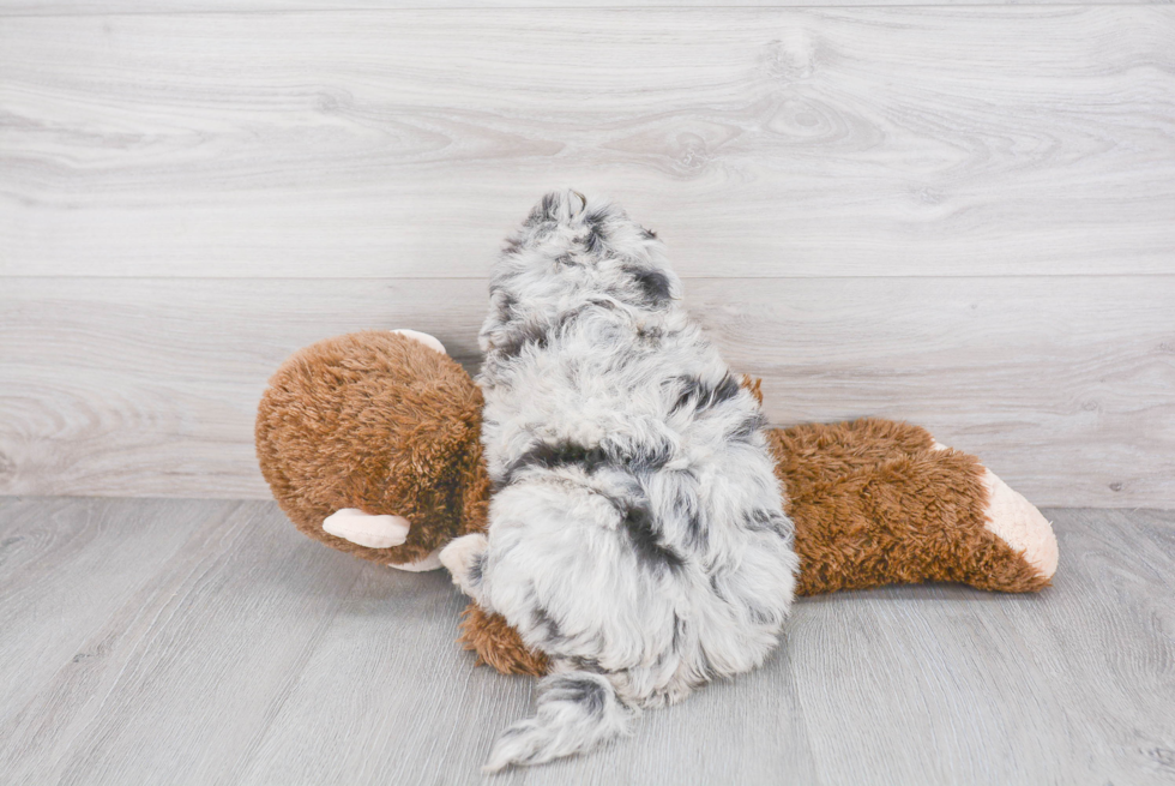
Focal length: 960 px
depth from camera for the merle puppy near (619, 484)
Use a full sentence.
The range from the camera to the merle puppy near (619, 484) is 45.4 cm.
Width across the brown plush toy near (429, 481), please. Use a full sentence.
For the brown plush toy near (429, 481), the width is 19.8 cm.
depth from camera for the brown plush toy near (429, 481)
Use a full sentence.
Relative to the camera, the brown plush toy near (429, 481) sits at a depth of 50.6 cm.
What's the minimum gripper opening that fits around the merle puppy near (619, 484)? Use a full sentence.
The physical width of the merle puppy near (619, 484) comes out to 16.6 cm.
